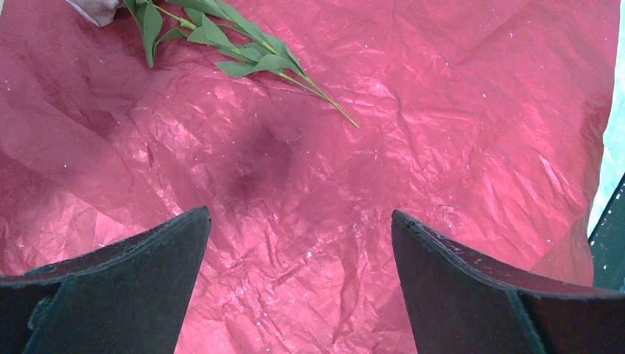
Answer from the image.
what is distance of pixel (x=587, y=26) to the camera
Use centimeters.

Somewhere near 33.6 centimeters.

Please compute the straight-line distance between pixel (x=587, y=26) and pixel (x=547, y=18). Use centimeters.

Roughly 4.9 centimeters.

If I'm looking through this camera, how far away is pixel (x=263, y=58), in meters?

Roughly 0.251 meters.

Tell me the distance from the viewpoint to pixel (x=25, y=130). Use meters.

0.219 meters from the camera.

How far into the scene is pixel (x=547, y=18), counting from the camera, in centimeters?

32.9 centimeters from the camera.

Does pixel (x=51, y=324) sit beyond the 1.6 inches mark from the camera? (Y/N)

Y.

